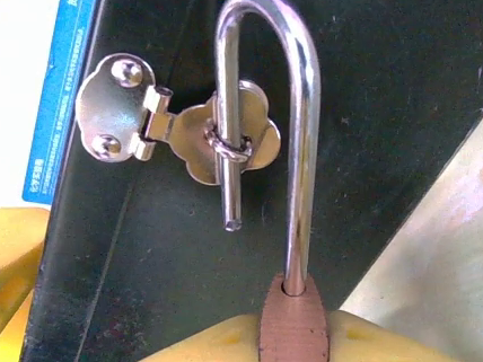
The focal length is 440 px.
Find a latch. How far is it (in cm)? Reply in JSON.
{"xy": [124, 117], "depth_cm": 8.8}
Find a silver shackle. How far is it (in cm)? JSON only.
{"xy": [266, 2], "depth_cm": 6.7}
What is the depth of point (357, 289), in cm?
13.2
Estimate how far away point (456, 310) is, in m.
0.10
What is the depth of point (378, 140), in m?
0.10
